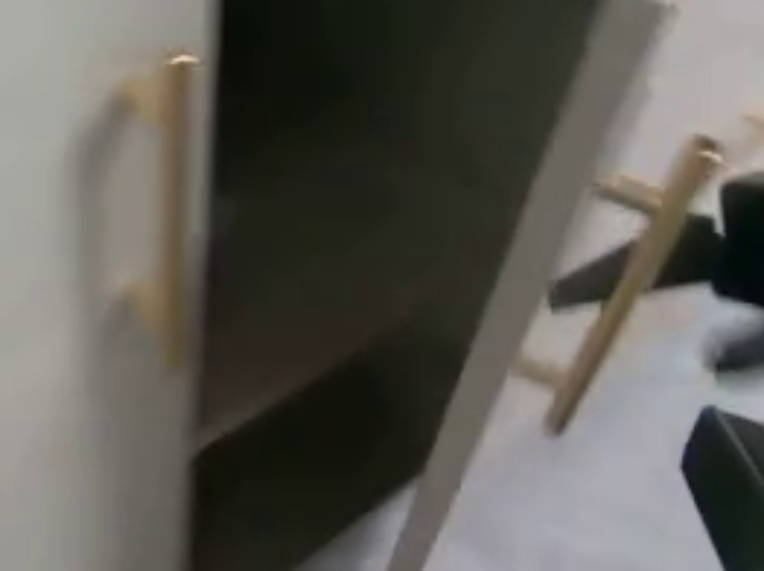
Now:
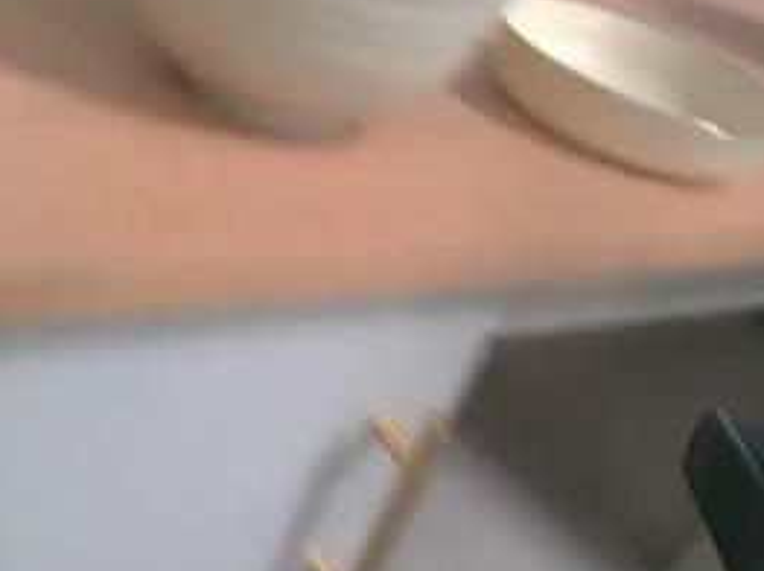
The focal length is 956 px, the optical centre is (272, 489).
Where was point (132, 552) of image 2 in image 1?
out of view
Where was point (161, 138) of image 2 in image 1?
out of view
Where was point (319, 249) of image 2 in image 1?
out of view
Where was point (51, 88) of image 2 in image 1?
out of view
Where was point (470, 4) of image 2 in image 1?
out of view
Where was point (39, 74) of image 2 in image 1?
out of view
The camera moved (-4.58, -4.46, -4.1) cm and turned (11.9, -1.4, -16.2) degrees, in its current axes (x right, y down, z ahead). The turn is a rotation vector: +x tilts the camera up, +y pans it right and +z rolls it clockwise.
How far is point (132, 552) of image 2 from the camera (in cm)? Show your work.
Match in image 1: out of view, so can't triangulate
Estimated depth ≈ 29.7 cm
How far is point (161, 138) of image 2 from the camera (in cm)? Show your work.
Match in image 1: out of view, so can't triangulate
Estimated depth ≈ 25.8 cm
